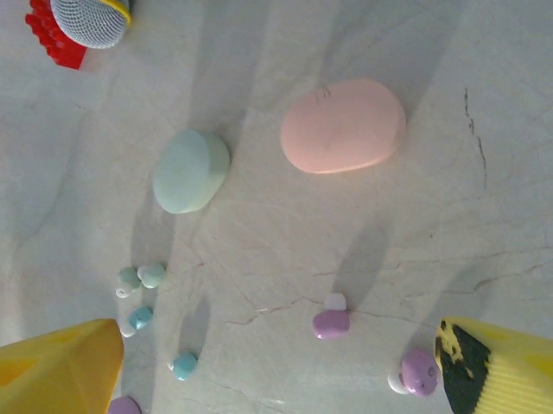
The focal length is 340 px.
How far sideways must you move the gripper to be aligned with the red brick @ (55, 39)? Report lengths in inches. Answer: 7.5 inches to the left
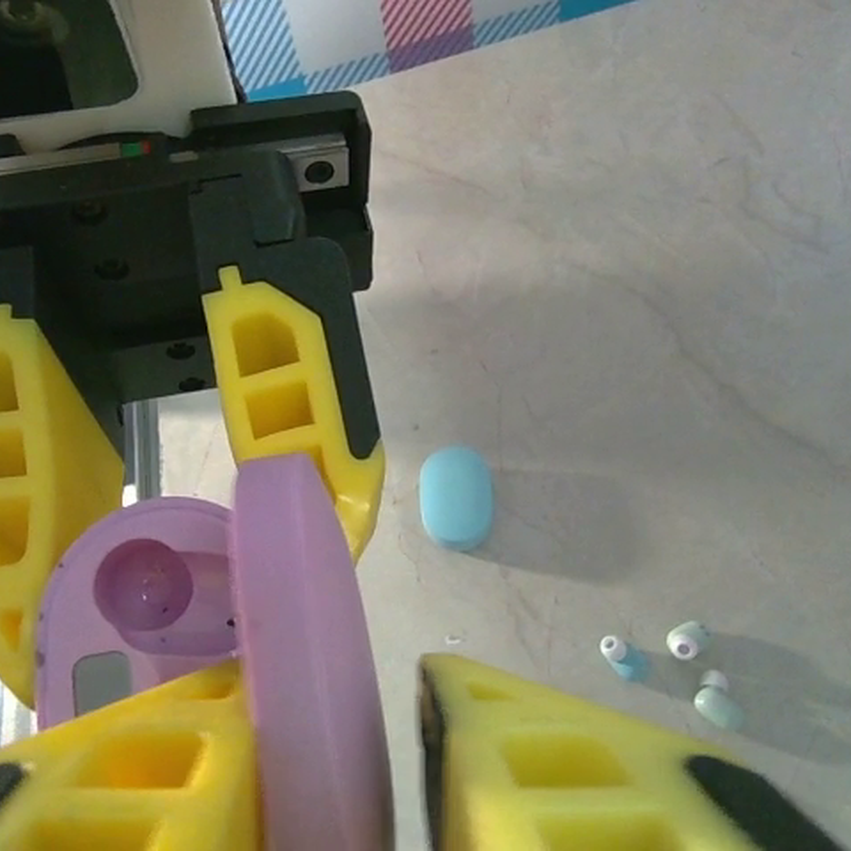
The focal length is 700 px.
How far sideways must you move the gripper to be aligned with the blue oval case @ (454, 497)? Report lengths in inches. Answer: 2.4 inches to the right
